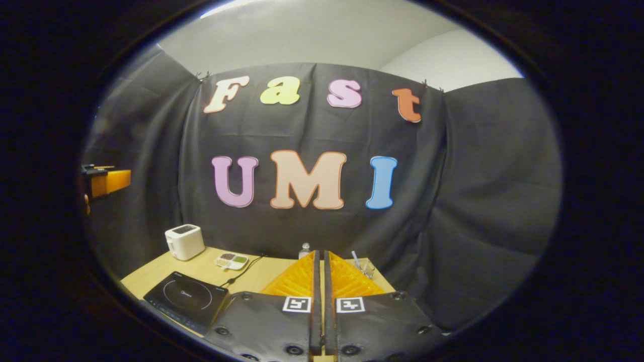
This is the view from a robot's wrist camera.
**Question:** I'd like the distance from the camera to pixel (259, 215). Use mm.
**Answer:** 799 mm.

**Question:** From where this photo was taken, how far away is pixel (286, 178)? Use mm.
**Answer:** 790 mm.

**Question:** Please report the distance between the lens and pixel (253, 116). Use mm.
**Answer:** 742 mm.

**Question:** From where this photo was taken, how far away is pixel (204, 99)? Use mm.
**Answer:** 676 mm.

